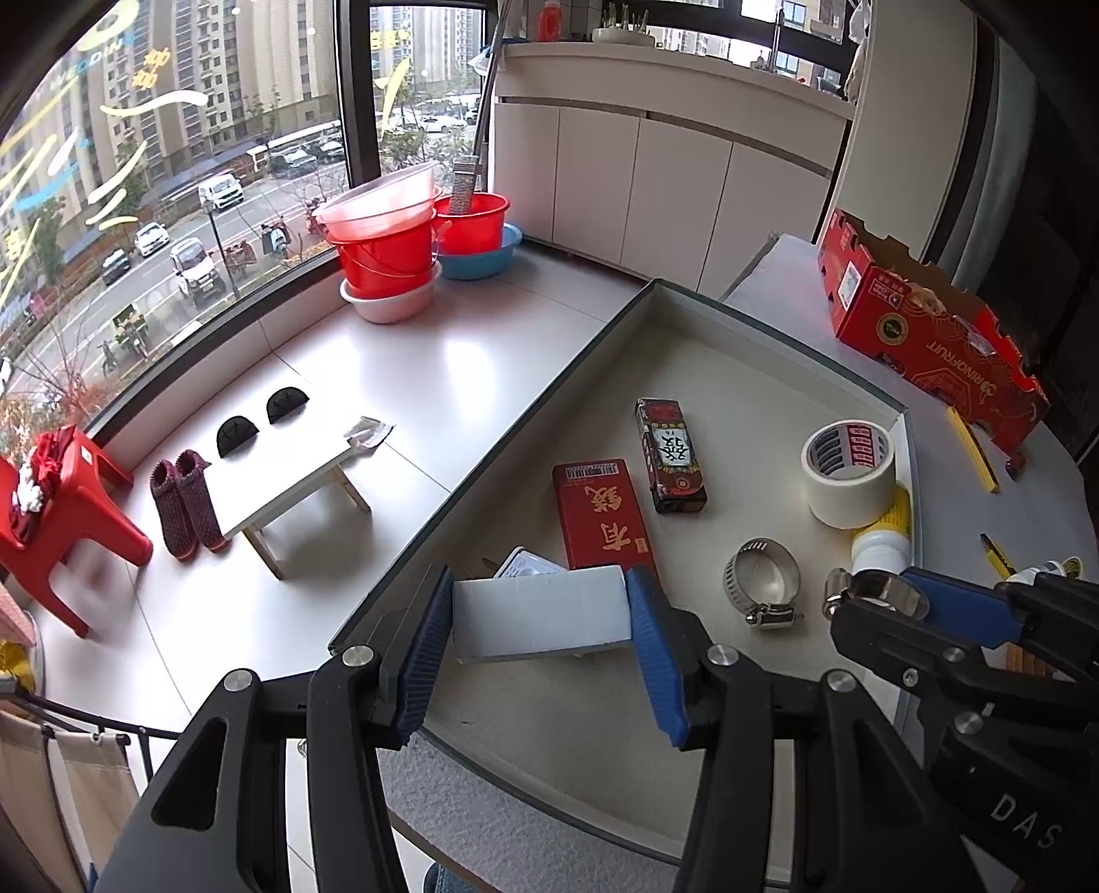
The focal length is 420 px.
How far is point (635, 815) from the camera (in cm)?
11.2
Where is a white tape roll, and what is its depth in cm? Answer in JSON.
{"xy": [849, 463], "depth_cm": 19.1}
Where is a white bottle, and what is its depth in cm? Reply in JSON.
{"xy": [883, 547], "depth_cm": 14.9}
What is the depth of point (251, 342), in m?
1.046
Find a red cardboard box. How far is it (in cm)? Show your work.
Location: (597, 503)
Edge pixels: (562, 530), (641, 516)
Size in the image = sqrt((641 - 562)**2 + (530 - 516)**2) = 80 px
True size ~ 3.4 cm
Depth = focal length * true size / size in the image = 420 * 3.4 / 80 = 17.9 cm
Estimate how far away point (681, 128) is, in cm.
85.0
